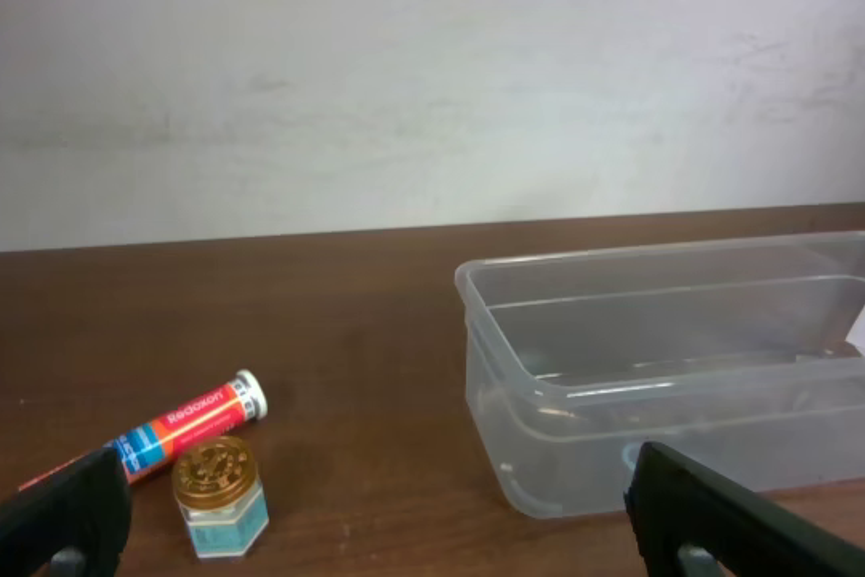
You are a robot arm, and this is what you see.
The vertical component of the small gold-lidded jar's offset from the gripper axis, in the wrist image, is 11.8 cm down.
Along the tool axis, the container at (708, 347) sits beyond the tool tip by 25.9 cm.
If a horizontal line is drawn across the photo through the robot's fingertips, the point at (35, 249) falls above it.
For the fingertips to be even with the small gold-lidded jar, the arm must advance 10.7 cm.
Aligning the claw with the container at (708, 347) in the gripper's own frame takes 24.3 cm right and 13.7 cm down.
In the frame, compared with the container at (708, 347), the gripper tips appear lower.
